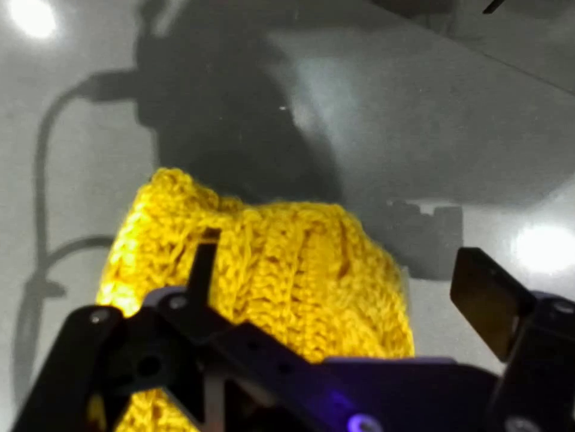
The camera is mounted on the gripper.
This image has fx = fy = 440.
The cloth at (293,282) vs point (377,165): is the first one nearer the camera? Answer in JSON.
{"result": true}

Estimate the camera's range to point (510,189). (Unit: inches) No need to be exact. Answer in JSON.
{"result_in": 9}

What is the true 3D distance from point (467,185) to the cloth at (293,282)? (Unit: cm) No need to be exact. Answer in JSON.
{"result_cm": 12}

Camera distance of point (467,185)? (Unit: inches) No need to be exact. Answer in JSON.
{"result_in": 9}

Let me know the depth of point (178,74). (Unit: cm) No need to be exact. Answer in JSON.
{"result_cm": 23}

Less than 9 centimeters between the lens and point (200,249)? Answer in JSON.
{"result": false}

